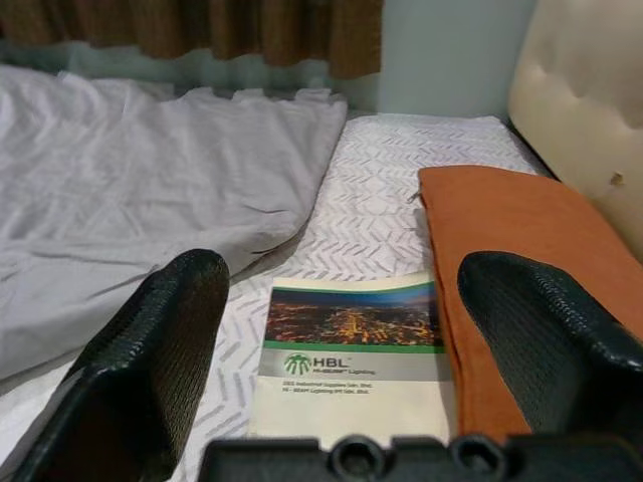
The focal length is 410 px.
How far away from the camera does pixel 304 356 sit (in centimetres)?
40.3

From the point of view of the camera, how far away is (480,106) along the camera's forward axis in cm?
95.7

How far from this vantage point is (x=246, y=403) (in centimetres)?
36.2

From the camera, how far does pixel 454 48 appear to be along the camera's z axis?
35.42 inches

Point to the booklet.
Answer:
(351, 350)

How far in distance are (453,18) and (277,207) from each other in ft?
2.024

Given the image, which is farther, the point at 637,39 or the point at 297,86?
the point at 297,86

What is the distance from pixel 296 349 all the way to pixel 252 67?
79.5 centimetres

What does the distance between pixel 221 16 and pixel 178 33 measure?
0.101m

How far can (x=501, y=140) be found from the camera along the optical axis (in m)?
0.861

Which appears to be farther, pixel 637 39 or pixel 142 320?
pixel 637 39

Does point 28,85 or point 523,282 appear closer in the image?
point 523,282

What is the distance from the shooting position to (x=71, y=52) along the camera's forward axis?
1.031 metres

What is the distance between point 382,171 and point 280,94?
15.03 inches

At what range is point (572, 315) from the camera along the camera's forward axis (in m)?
0.067

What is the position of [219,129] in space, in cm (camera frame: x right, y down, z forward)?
(-20.5, -22.3, 82.6)

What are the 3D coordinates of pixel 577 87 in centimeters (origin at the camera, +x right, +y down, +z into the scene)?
(40.8, -24.0, 64.0)

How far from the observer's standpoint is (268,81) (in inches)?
39.33
